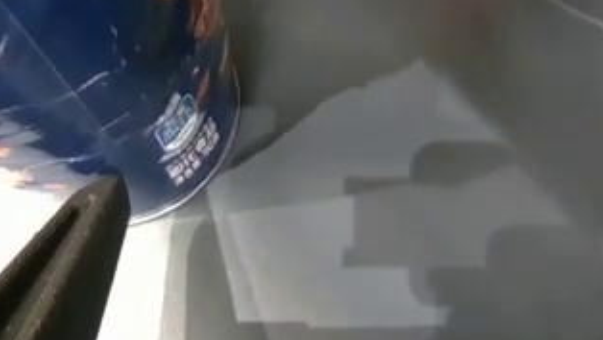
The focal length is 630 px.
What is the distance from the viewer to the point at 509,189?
198 mm

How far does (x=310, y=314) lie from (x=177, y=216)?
0.157ft

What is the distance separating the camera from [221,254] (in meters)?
0.182

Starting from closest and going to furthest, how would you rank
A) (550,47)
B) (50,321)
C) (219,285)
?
(50,321) → (219,285) → (550,47)

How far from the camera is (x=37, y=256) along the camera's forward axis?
93mm

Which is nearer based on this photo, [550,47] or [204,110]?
[204,110]

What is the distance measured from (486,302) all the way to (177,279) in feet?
0.301

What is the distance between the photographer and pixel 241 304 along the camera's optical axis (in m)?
0.178

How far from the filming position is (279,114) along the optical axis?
0.198 meters

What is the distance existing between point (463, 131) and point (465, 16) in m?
0.042

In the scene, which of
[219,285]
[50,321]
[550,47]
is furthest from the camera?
[550,47]

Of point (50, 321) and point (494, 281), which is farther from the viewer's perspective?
point (494, 281)

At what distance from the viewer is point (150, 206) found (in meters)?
0.164

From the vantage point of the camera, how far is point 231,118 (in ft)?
0.550

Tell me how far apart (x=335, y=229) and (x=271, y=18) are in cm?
7.2

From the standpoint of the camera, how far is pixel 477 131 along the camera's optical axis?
0.666 ft

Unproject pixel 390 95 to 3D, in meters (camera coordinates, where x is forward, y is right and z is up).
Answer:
(0.204, 0.029, 0.024)

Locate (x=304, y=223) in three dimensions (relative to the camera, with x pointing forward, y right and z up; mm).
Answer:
(188, 1, -16)

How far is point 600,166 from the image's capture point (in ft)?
0.666

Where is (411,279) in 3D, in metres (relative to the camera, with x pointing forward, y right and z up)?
(0.185, 0.033, -0.033)

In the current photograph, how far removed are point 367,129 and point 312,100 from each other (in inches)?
0.78

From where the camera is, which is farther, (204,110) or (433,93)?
(433,93)

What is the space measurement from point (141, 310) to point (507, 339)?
4.23 inches
